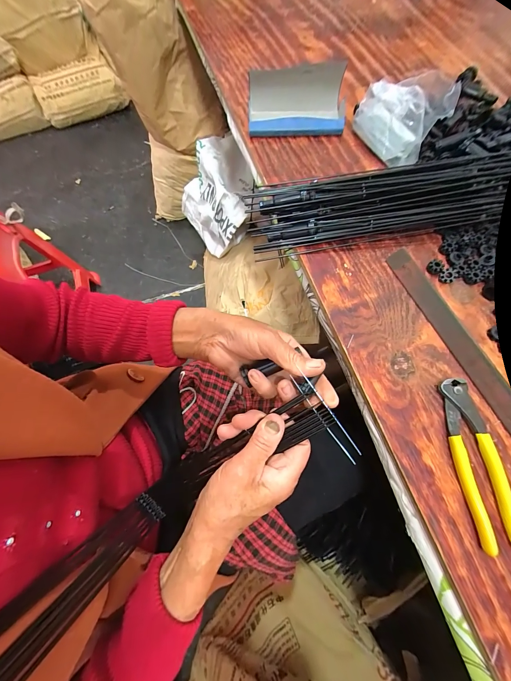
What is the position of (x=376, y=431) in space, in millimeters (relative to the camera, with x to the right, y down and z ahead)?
(144, 109, 322)

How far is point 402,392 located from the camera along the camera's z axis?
318 millimetres

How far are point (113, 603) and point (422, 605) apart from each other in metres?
0.97

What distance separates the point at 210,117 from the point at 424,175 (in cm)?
86.6

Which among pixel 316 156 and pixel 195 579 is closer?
pixel 195 579

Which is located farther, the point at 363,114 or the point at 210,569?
the point at 363,114

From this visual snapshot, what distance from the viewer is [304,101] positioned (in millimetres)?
493

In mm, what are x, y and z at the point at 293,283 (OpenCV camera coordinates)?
(99, -147, 695)

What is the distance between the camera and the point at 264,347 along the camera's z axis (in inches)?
10.15

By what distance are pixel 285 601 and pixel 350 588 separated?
21.0 centimetres

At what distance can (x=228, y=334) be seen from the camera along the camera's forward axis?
0.27m

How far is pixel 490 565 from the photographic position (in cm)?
26.0

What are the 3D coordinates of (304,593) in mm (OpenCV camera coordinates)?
(133, 691, 738)

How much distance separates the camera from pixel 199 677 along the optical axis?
2.534ft

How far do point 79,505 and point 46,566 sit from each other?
4.6cm

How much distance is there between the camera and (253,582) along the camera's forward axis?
822 millimetres

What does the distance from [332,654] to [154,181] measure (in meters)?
1.71

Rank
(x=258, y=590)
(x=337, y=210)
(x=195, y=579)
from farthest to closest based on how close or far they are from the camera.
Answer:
(x=258, y=590)
(x=337, y=210)
(x=195, y=579)

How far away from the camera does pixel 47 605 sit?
6.66 inches

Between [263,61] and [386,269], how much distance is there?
21.66 inches

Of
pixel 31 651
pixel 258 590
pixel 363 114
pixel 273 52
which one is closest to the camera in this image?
pixel 31 651

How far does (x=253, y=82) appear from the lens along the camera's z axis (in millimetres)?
468
